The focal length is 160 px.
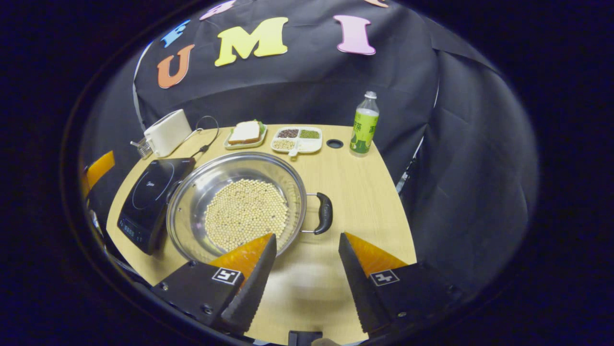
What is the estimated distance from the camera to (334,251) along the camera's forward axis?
23.8 centimetres

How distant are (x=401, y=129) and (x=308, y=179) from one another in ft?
2.107

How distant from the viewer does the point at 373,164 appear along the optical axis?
41.2cm

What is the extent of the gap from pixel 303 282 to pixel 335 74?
0.768 metres

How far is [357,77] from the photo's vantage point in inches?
20.26

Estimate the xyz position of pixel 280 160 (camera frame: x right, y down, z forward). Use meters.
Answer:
(-0.056, -0.036, 0.304)

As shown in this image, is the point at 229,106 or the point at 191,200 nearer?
the point at 191,200

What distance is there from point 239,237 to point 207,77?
0.790m

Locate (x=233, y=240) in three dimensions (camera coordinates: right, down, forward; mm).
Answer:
(-138, 135, 238)

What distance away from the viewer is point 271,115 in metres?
0.680

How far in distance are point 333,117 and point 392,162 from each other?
0.481 meters

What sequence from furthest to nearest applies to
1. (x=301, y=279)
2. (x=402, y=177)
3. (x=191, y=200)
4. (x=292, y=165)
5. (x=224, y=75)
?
(x=402, y=177) > (x=224, y=75) > (x=292, y=165) > (x=191, y=200) > (x=301, y=279)

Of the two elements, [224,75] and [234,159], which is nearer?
[234,159]

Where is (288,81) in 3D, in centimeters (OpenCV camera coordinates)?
(-8.6, -47.0, 55.0)

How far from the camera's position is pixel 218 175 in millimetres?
320

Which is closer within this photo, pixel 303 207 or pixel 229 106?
pixel 303 207

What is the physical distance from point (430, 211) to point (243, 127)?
982 millimetres

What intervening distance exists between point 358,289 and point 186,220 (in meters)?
0.321

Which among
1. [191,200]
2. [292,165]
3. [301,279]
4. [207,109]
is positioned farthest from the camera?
[207,109]

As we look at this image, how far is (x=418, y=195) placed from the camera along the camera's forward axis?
748 mm

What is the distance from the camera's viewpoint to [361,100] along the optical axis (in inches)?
23.57

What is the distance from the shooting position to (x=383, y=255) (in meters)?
0.093

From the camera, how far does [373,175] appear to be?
376mm
